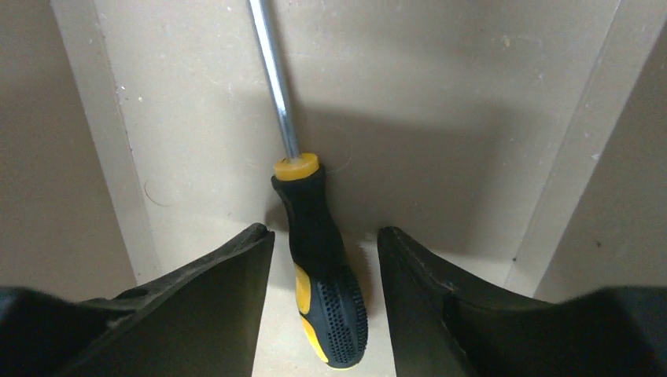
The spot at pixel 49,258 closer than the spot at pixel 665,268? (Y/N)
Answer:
N
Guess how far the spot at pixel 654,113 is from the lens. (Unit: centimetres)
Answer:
I'd say 9.4 centimeters.
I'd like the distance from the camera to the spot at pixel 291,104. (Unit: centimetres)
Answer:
The depth is 12.0 centimeters.
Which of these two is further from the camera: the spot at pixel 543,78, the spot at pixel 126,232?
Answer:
The spot at pixel 126,232 sits farther back.
